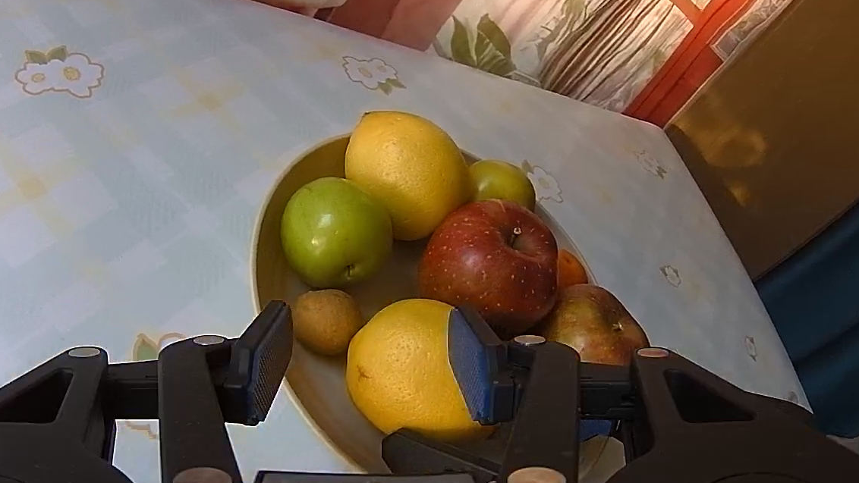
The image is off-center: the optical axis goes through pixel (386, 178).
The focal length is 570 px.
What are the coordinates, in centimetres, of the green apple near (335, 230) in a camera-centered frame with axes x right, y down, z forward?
(-1.2, 1.9, 21.5)
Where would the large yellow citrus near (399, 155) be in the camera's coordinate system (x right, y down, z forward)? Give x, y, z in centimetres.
(1.3, -1.0, 24.6)
